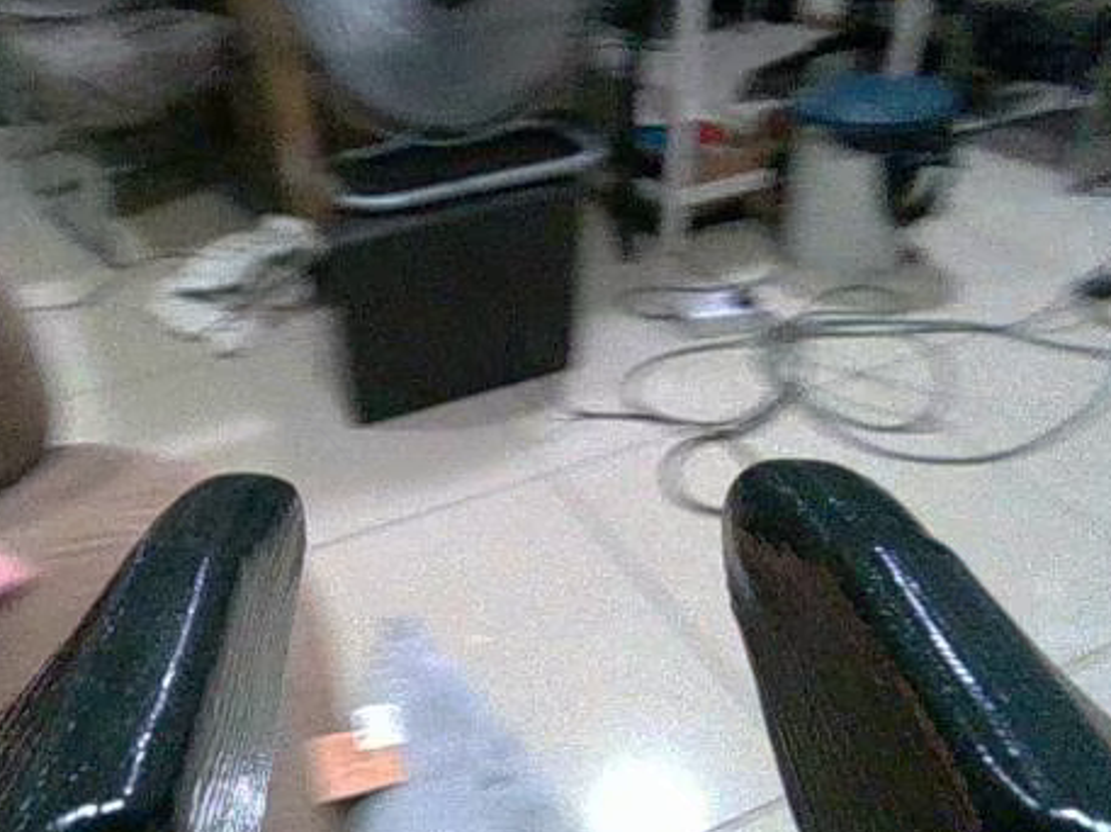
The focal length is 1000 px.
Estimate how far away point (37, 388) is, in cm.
86.6
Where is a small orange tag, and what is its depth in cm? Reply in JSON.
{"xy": [343, 772], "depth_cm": 61.2}
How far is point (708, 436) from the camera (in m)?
1.402
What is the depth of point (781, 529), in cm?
8.9
